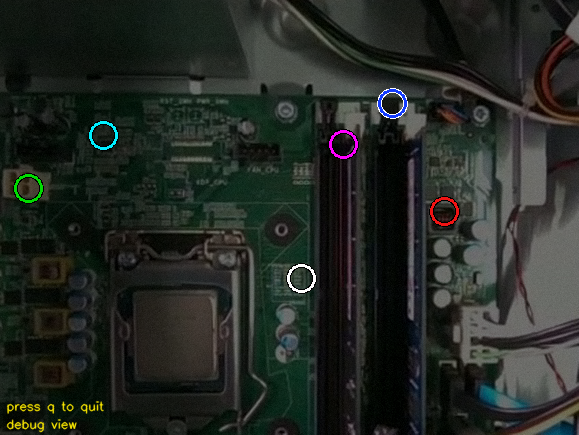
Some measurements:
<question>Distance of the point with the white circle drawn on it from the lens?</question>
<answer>201 millimeters</answer>
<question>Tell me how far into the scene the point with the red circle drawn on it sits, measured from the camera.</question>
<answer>194 millimeters</answer>
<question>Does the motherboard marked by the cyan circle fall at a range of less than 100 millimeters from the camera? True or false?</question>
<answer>false</answer>
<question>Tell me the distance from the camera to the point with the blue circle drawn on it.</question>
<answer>188 millimeters</answer>
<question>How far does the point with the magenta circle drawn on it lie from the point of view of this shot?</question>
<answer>195 millimeters</answer>
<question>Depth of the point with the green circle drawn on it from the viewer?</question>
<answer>197 millimeters</answer>
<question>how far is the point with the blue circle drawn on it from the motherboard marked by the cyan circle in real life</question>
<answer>105 millimeters</answer>
